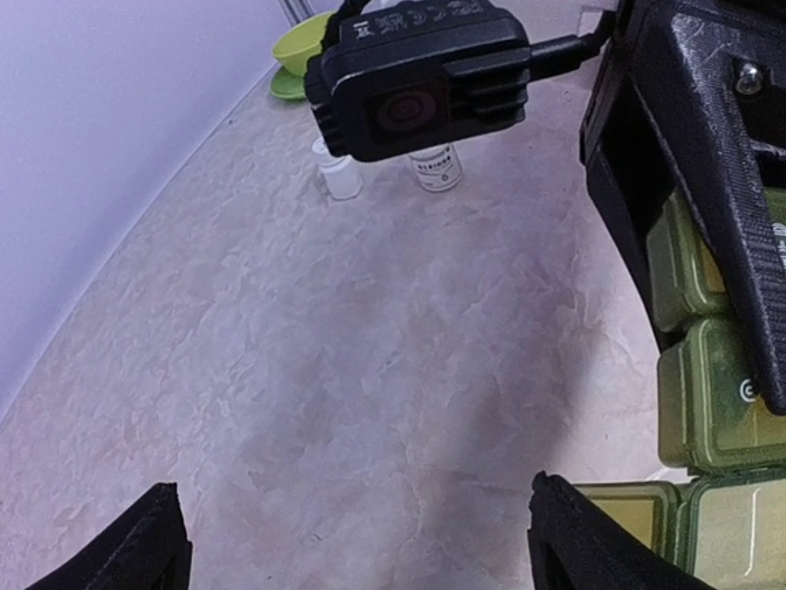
Are you pointing at the small white bottle seen at column 437, row 169 closely enough that the miss is under 3 cm? True or false? False.
how far is the small white bottle seen at column 437, row 169 in front of gripper along the direction its pointing
I need it in cm. 27.0 cm.
